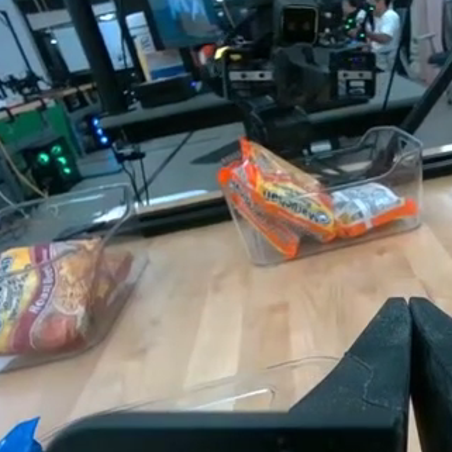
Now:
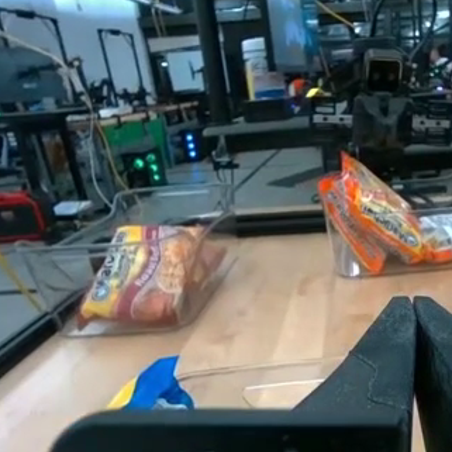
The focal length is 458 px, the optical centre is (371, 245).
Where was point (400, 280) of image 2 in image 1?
[316, 261]
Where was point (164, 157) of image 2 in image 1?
[72, 146]
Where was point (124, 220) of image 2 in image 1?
[13, 239]
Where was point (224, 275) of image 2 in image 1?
[135, 281]
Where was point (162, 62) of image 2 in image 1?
[50, 40]
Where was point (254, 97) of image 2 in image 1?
[150, 78]
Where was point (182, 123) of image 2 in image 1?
[86, 106]
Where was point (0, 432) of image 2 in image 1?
out of view
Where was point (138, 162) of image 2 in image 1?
[42, 157]
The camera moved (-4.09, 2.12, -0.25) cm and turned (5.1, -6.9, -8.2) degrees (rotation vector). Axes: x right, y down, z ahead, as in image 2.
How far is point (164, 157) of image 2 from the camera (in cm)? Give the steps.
In image 1: (72, 146)
Lens distortion: small
Corrected for the turn = (72, 146) rotated by (-5.1, 6.9, 8.2) degrees = (162, 159)
Disparity in x = 162 − 164 = -2 px, too small to triangulate
Estimated depth ≈ 493.3 cm
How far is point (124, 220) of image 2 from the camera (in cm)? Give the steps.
In image 1: (13, 239)
Lens distortion: too large to triangulate
Estimated depth ≈ 66.1 cm
